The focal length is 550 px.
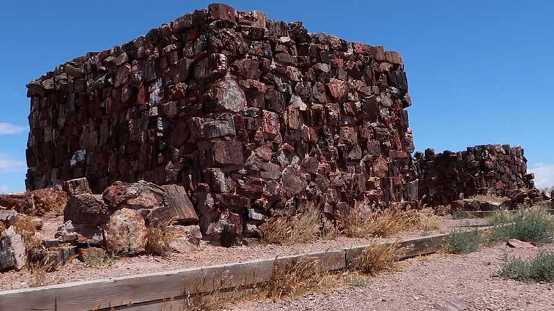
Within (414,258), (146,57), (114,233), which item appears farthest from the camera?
(146,57)

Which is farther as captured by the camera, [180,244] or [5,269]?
[180,244]

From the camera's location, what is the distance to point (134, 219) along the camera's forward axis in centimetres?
641

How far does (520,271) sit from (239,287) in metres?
3.20

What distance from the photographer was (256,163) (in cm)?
803

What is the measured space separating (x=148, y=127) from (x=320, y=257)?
3.90 metres

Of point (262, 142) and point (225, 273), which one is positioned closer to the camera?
point (225, 273)

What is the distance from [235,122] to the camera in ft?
25.9

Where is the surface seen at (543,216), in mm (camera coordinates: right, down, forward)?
(4779, 1101, 10026)

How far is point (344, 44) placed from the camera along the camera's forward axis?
10.2m

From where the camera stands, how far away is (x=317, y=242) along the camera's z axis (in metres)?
8.30

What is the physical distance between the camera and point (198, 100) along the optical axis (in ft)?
26.4

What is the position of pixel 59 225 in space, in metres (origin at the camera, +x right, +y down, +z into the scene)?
(-2.92, 0.94, 7.22)

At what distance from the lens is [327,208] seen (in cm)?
918

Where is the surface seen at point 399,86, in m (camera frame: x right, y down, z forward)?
(2.46, -1.39, 11.17)

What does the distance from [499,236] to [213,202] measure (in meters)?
4.94

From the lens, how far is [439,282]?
6.13 meters

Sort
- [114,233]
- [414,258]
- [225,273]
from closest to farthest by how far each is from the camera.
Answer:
1. [225,273]
2. [114,233]
3. [414,258]

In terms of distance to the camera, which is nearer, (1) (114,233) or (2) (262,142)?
(1) (114,233)

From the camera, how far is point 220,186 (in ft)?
25.2

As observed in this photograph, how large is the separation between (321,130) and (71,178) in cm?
498

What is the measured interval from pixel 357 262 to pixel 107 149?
17.4ft

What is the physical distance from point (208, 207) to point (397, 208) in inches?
174
